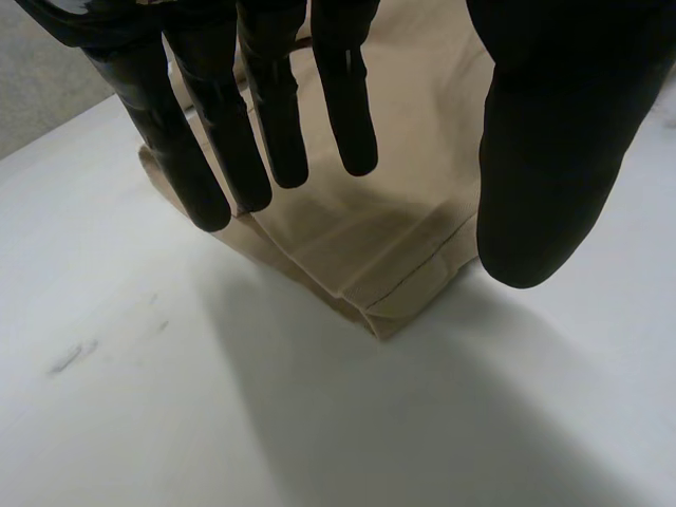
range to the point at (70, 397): 17.7 centimetres
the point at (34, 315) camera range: 23.8 centimetres
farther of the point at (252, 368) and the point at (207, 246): the point at (207, 246)
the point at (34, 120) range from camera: 60.6 centimetres
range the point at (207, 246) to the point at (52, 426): 10.5 centimetres
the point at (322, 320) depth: 16.1 centimetres
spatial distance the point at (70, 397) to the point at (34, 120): 60.2 centimetres
